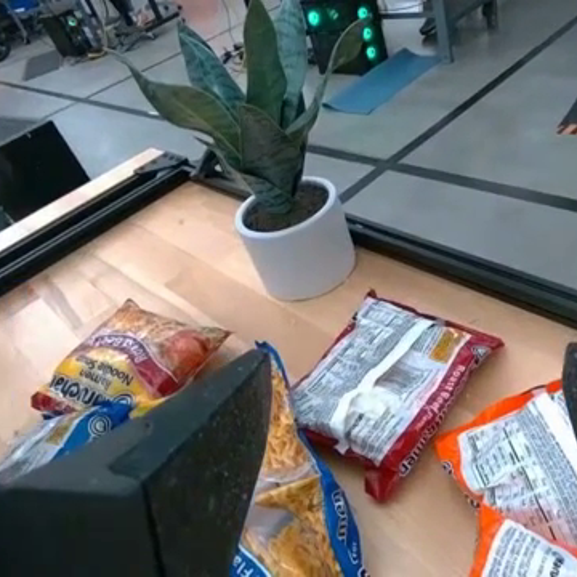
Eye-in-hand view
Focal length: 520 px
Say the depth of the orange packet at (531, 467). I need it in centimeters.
Approximately 25.9 centimeters.
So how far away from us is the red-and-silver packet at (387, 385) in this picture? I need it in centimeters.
Roughly 33.7 centimeters from the viewpoint.
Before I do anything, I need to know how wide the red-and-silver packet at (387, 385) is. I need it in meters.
Just about 0.117 meters.
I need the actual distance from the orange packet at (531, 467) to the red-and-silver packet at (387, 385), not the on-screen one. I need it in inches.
That's roughly 4.2 inches.
